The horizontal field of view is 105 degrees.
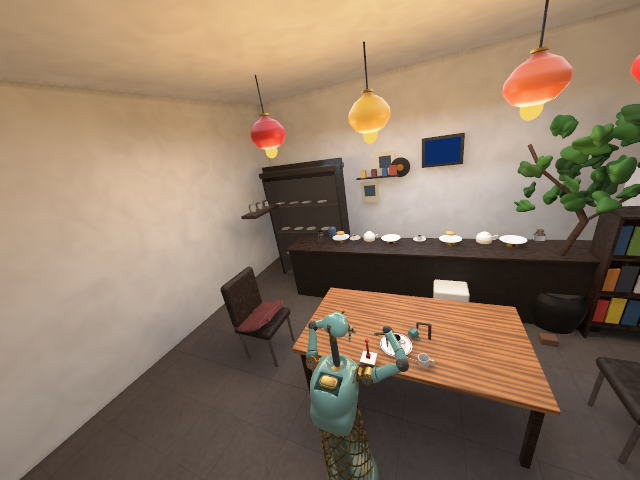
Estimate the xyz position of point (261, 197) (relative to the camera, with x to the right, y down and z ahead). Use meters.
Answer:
(-1.320, -0.959, 5.547)

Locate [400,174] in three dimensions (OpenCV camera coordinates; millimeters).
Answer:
(1521, -1238, 4645)

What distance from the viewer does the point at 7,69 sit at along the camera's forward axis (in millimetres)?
2022

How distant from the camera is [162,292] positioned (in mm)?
3546

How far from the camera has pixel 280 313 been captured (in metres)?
3.19

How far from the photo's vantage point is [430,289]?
3447 mm

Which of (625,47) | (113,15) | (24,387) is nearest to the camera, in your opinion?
(113,15)

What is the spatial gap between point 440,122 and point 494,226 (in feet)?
6.90

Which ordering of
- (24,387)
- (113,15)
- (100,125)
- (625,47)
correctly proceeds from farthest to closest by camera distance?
(625,47) > (100,125) > (24,387) > (113,15)

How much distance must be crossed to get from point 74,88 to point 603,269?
585.7cm

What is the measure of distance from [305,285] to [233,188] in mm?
2334

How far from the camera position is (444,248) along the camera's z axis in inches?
131.14

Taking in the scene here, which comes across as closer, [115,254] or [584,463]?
[584,463]

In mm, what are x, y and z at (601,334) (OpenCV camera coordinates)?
(3230, 1084, 2821)

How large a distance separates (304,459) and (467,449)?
1.37m

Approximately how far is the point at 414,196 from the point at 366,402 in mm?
3670

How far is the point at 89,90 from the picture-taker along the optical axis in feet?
9.05

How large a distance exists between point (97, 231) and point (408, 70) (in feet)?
16.43

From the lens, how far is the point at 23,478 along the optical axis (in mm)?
2340

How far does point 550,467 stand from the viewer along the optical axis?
6.082 ft

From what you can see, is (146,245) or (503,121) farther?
(503,121)

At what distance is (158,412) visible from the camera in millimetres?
2760

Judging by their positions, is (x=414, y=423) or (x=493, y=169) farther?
(x=493, y=169)
